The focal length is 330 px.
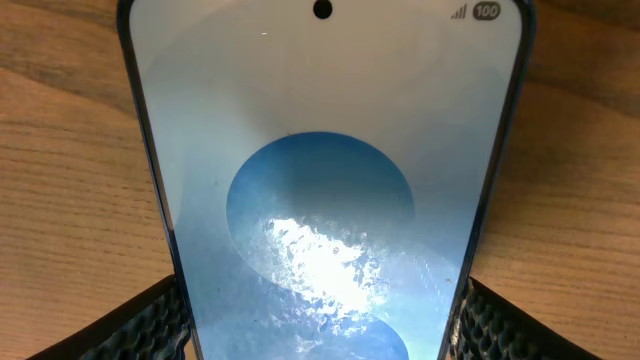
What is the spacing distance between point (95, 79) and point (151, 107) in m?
0.02

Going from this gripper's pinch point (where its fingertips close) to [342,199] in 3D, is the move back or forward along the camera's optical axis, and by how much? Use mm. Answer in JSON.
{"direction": "back", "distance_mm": 18}

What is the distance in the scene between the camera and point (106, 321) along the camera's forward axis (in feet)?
0.22

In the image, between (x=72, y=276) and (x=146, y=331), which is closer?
(x=146, y=331)

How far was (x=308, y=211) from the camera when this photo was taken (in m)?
0.08

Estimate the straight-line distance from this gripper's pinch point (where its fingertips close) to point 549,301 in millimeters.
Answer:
73

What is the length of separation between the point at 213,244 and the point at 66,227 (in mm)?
56

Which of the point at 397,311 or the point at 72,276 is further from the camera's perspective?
the point at 72,276

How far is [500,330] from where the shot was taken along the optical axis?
0.07m

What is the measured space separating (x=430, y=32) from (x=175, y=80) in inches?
2.09

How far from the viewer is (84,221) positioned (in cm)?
9.8

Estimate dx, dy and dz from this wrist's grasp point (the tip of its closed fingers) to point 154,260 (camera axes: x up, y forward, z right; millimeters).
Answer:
(8, 9, -53)

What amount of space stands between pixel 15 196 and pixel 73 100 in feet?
0.14

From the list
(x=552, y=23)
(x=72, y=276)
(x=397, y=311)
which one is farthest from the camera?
(x=72, y=276)

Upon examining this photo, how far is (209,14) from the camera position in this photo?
0.06 metres

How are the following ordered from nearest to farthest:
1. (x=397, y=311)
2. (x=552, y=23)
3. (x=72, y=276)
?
(x=552, y=23) < (x=397, y=311) < (x=72, y=276)

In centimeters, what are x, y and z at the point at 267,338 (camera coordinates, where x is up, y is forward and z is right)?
(-4.5, 9.3, -1.6)

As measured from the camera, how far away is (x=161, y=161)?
2.93 inches

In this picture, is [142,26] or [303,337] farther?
[303,337]

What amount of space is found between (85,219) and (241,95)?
6.9 cm

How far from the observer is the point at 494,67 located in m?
0.07

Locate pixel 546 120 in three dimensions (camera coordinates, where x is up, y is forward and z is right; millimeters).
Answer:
(14, 74, 51)

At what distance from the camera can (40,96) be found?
7.9 cm

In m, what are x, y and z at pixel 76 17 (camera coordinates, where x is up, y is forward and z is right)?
(0.035, 0.070, -0.053)

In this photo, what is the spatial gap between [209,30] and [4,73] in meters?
0.06

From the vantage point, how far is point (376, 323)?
0.09 metres

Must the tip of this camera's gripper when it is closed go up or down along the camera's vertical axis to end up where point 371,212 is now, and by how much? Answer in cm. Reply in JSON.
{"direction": "up", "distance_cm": 2.6}
